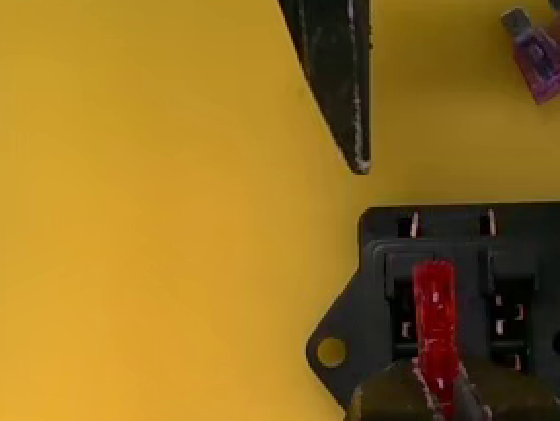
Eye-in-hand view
- Could you estimate how far the red fuse located at (431, 307) is from the camera? [centimeters] Digits only.
= 10.3
- Work out how far the surface at (169, 360) is from the camera's viewpoint. [centimeters] Digits only.
= 14.9
- I want to know how far the surface at (538, 409) is from the camera. [centimeters] Digits only.
= 7.4
- I want to know how far the surface at (446, 249) is from the camera. [centimeters] Digits only.
= 13.1
